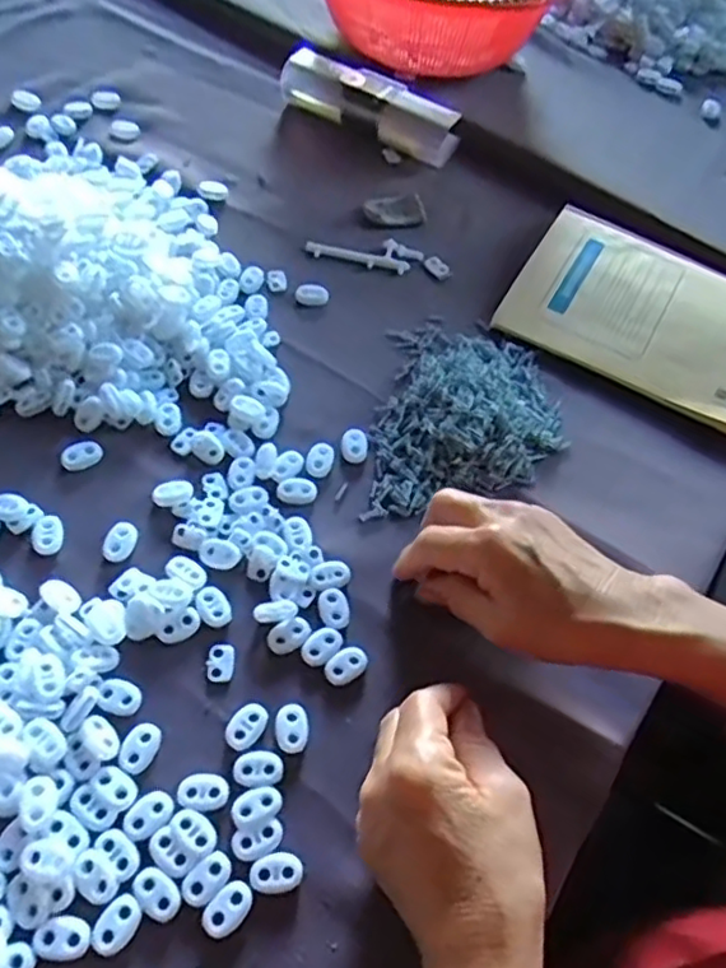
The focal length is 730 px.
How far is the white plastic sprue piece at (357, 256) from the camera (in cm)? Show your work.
Edges: (304, 249), (410, 265)
Real size ≈ 7.9 cm
Apparent size = √((410 − 304)² + (265 − 249)²) = 107 px
Depth = focal length × real size / apparent size = 730 × 7.9 / 107 = 53.9 cm
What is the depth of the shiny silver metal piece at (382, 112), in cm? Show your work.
Edges: (283, 65), (458, 144)
Real size ≈ 15.9 cm
Apparent size = √((458 − 283)² + (144 − 65)²) = 192 px
Depth = focal length × real size / apparent size = 730 × 15.9 / 192 = 60.5 cm
